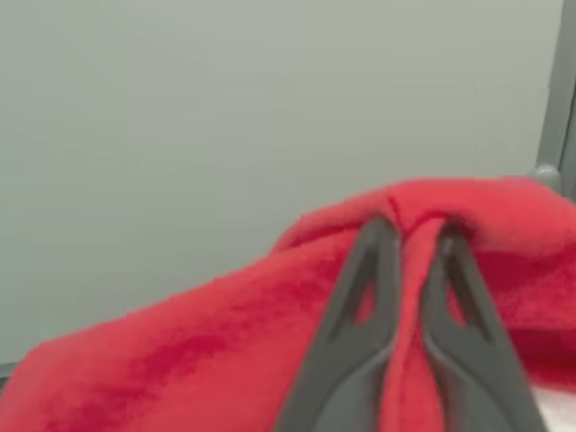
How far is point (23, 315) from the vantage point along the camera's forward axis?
73.3 centimetres

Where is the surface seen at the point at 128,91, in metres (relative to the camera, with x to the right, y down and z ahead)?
(-0.135, -0.108, 0.598)

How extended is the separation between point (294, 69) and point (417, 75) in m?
0.12

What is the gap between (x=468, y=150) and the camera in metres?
0.67

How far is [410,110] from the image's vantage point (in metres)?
0.64

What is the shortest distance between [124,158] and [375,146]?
0.780ft

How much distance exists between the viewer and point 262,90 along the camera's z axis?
0.61m

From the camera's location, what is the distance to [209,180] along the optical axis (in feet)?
2.17

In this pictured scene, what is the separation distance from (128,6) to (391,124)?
259mm

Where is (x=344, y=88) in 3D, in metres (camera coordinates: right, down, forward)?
(0.054, -0.119, 0.616)

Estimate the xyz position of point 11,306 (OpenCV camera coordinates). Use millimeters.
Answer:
(-280, 93, 725)

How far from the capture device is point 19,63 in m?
0.57

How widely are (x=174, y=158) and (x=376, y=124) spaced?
0.20m

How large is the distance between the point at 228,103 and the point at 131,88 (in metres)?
0.08

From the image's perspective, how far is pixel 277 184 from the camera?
2.207ft

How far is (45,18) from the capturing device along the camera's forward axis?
55.3 centimetres

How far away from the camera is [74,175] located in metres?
0.64

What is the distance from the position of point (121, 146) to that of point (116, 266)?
14.4cm
